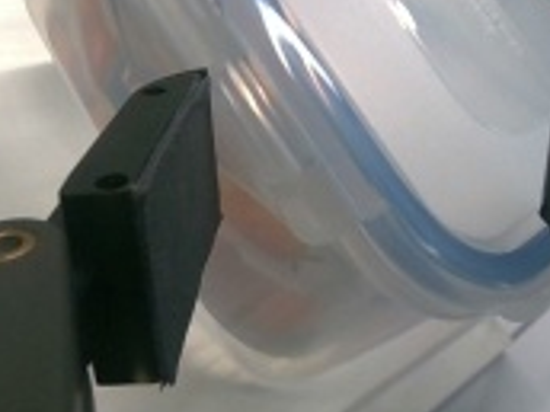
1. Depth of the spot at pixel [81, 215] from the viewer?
Roughly 0.082 m.
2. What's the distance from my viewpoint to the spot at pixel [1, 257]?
I'd estimate 0.079 m.
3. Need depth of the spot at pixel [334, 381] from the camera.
I'd estimate 0.377 m.
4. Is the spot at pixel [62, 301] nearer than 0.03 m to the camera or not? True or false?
false
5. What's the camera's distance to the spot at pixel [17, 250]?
I'd estimate 0.080 m.
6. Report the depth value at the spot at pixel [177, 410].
Roughly 0.338 m from the viewpoint.
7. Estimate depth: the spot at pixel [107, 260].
Approximately 0.084 m.
